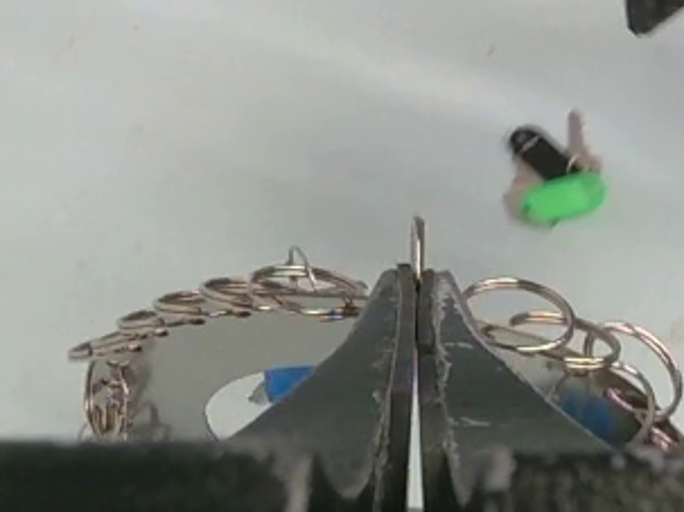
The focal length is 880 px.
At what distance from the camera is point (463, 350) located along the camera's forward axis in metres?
0.106

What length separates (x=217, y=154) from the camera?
48.5 cm

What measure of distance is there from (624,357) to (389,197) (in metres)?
0.146

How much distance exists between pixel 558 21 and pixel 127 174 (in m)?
0.282

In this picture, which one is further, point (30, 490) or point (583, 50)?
point (583, 50)

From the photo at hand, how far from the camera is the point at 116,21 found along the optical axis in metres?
0.535

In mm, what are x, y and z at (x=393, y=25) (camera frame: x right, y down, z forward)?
(33, -144, 540)

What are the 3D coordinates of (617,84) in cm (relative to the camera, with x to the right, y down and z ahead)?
(16.9, -10.5, 52.1)

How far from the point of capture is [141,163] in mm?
481

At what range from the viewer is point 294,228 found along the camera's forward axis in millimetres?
461

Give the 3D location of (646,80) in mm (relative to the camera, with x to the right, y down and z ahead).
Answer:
(188, -109, 523)

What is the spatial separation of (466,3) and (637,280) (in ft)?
0.708

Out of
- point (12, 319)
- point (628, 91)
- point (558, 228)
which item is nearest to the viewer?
point (12, 319)

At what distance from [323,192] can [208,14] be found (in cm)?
15.1

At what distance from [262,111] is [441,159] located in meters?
0.105

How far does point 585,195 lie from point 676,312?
0.256ft

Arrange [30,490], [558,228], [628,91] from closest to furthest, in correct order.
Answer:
[30,490]
[558,228]
[628,91]

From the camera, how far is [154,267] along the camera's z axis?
1.468 feet

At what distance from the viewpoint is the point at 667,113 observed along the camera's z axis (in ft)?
1.672

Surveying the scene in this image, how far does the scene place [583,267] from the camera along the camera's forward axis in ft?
1.484

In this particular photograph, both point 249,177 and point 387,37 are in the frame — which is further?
point 387,37

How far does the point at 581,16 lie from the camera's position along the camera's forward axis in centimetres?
54.9

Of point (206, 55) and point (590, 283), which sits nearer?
point (590, 283)
